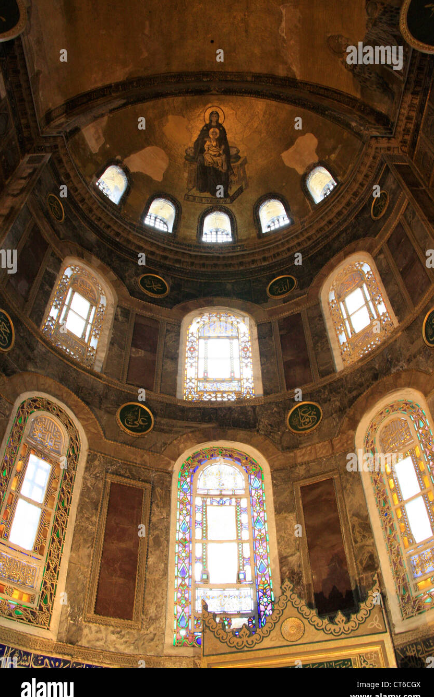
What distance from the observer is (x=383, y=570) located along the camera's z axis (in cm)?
815

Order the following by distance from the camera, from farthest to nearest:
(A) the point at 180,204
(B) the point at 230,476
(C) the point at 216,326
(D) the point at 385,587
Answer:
(A) the point at 180,204 > (C) the point at 216,326 > (B) the point at 230,476 > (D) the point at 385,587

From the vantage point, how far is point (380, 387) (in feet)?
32.2

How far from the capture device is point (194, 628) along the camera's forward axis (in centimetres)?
842

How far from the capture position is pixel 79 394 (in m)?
10.2

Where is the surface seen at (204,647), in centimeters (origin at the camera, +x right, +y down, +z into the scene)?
(-17, 404, 773)

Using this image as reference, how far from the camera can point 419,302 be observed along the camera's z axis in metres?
9.73

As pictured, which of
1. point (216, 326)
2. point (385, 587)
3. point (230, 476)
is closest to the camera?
point (385, 587)

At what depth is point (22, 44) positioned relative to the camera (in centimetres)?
1115

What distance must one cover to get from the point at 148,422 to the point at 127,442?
700 mm

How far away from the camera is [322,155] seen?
14.7 metres

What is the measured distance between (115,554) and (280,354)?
17.7ft

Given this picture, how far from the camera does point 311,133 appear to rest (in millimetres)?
14870

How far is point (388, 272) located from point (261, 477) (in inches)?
182

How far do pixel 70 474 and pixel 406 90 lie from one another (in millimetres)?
9797

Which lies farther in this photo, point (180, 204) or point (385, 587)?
point (180, 204)

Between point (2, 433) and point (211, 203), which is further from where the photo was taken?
point (211, 203)

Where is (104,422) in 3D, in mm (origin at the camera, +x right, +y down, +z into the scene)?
(-2008, 1324, 10240)

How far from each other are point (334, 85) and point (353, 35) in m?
1.14

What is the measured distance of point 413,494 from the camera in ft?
27.7

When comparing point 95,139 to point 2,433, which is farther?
point 95,139

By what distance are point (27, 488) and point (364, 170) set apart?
9499mm

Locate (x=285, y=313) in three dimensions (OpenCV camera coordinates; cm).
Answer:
(153, -79, 1289)
